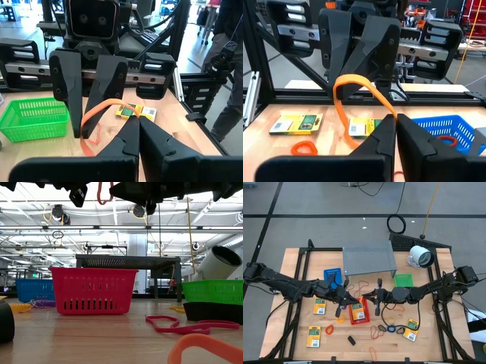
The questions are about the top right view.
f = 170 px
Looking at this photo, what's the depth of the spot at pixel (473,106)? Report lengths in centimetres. 56.6
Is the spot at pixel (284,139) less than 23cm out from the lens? no
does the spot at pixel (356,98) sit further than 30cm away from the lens yes
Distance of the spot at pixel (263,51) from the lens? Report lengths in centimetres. 48.5
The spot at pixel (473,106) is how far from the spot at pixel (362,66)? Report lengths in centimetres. 59.0
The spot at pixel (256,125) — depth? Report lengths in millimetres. 461
